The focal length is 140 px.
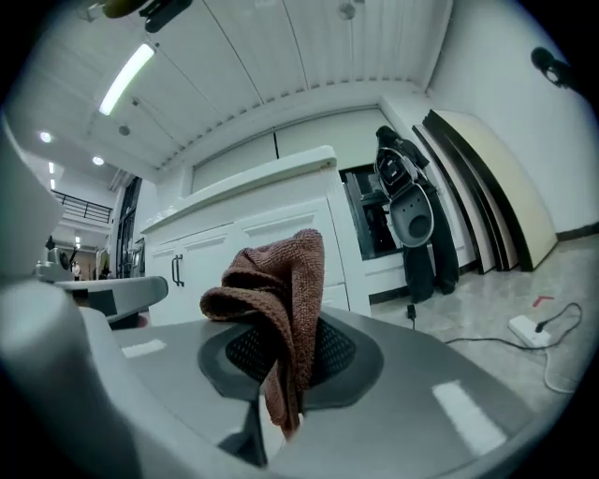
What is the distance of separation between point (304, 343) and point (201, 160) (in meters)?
3.226

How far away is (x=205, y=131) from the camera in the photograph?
6.317 feet

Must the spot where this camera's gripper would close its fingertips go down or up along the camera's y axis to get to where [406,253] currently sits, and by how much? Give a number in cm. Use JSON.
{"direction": "down", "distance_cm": 9.0}

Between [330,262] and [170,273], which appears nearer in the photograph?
[330,262]

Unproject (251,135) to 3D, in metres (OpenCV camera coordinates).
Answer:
(-0.786, -1.636, 1.970)

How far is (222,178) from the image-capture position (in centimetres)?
203.1

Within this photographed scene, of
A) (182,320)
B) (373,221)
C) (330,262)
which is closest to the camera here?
(330,262)

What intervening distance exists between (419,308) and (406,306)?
11.1 cm

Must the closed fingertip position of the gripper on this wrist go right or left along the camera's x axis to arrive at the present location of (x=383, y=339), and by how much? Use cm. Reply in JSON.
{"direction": "right", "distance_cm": 4.5}

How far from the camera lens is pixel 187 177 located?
2147 mm

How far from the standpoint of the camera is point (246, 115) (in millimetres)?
1765

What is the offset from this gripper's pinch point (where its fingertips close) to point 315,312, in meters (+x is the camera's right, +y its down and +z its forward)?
(0.016, -0.009, -0.032)

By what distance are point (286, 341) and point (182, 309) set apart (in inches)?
24.66

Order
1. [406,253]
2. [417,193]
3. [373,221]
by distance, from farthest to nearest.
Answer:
[373,221]
[406,253]
[417,193]

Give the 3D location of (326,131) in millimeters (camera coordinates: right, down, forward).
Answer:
(379, -1459, 1714)

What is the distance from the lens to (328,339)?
68mm

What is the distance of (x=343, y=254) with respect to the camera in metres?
0.340

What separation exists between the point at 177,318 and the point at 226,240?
1.419 feet

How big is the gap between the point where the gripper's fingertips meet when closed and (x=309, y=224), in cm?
27.7

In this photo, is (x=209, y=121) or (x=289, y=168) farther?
(x=209, y=121)

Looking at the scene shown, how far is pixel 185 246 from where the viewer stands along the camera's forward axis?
0.459 metres

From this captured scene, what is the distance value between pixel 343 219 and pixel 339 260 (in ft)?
0.347

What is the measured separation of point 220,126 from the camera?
6.216 feet

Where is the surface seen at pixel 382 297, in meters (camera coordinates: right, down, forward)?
(0.729, 0.547, 1.078)

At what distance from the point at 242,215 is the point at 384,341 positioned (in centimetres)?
44.3

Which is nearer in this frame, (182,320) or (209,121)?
(182,320)

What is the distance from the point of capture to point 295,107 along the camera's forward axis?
1.644m
